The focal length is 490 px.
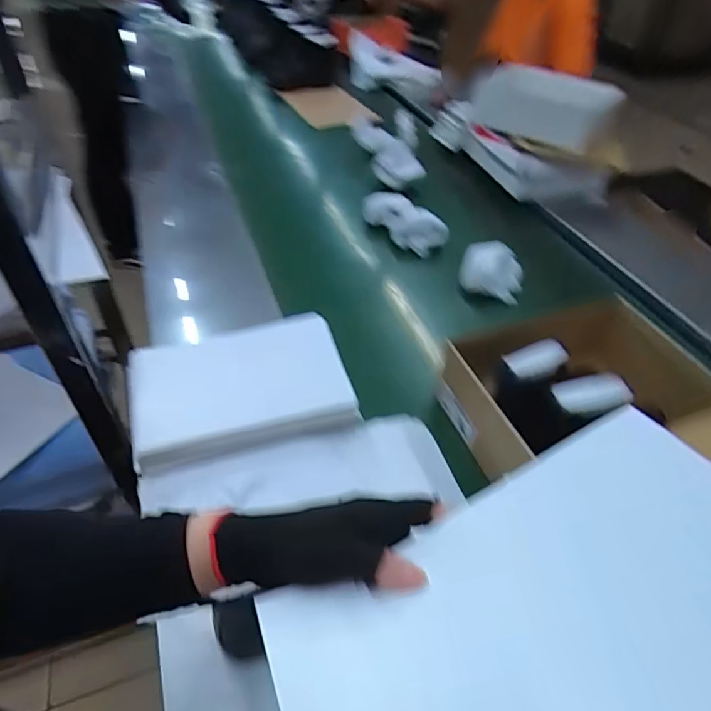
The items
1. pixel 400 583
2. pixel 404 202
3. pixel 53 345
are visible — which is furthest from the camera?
pixel 404 202

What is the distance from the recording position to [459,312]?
47.50 inches

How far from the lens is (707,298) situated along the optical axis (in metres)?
1.556

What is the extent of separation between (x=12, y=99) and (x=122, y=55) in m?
1.590

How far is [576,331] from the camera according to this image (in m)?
0.851

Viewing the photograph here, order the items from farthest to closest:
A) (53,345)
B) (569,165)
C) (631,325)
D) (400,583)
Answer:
(569,165) > (631,325) > (53,345) > (400,583)

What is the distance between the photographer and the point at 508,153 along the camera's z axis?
1.315 metres

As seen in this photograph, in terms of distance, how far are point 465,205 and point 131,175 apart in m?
1.283

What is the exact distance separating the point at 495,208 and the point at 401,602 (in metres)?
1.168

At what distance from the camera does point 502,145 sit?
133.2 centimetres

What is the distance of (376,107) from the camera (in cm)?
215.5

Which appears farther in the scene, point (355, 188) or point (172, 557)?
point (355, 188)

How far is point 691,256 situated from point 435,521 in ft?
5.202

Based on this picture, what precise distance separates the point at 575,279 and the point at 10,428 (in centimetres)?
120.8

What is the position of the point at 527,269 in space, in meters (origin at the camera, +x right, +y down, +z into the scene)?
(0.445, -0.223, 1.276)

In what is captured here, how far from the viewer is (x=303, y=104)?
2.199m

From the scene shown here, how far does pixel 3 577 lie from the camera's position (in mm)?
310

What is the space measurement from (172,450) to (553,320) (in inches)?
25.80

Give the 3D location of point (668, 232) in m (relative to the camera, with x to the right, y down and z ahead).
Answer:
(0.949, -0.371, 1.496)

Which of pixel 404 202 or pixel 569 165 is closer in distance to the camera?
pixel 404 202

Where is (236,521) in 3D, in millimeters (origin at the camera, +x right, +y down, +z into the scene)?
(-82, 115, 342)

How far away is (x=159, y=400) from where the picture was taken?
0.771 metres

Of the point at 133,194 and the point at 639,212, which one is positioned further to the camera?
the point at 133,194
